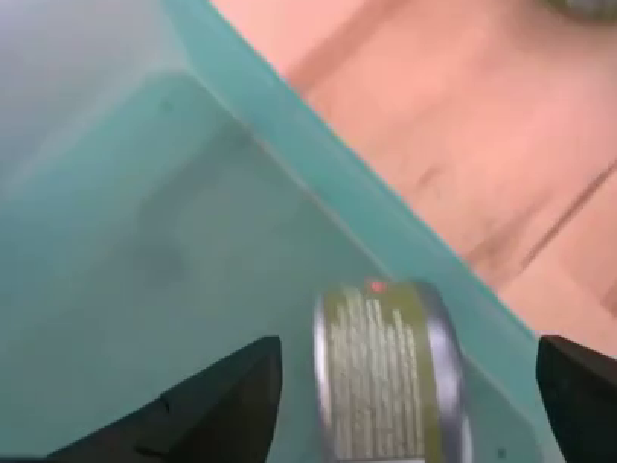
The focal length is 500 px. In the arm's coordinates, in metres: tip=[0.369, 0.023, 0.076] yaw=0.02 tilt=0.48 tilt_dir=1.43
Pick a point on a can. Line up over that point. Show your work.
Can: at (387, 401)
Spot straight below the gripper: (405, 352)
Offset right in the image ≈ -0.004 m
Offset up in the image ≈ -0.011 m
Image right, in the arm's axes = (cos(yaw), sin(yaw)) = (cos(0.02), sin(0.02)) = (1.000, 0.020)
Image up, in the arm's axes = (-sin(yaw), cos(yaw)) = (-0.020, 1.000)
Move = offset right · image right + offset up · image up = -0.004 · (1.000, 0.020) + (-0.011) · (-0.020, 1.000) = (-0.004, -0.011) m
Goal = tip + move = (0.369, 0.023) + (-0.004, -0.011) = (0.365, 0.012) m
Distance to move = √((-0.004)² + (-0.011)²) = 0.012 m
Lined up before moving (within 0.02 m)? 0.012 < 0.02, so yes
